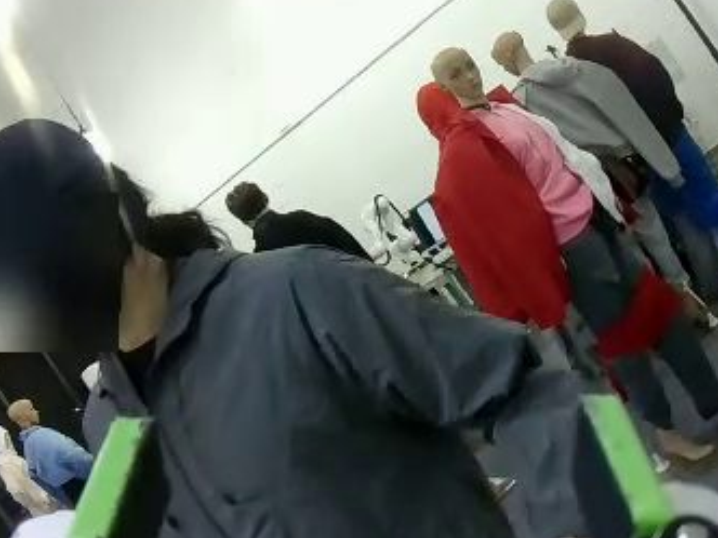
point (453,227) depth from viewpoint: 246.1 centimetres
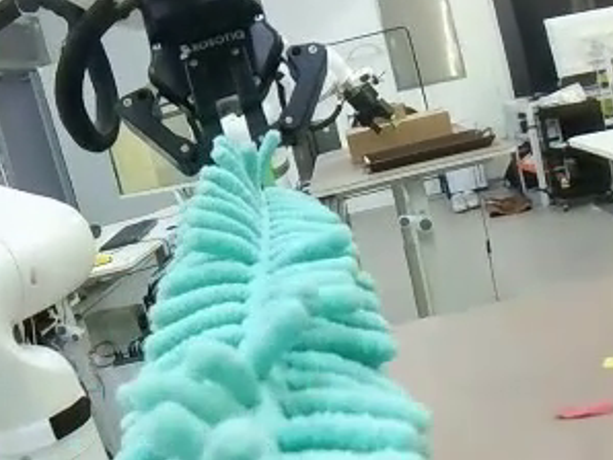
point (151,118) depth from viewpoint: 42.6 centimetres
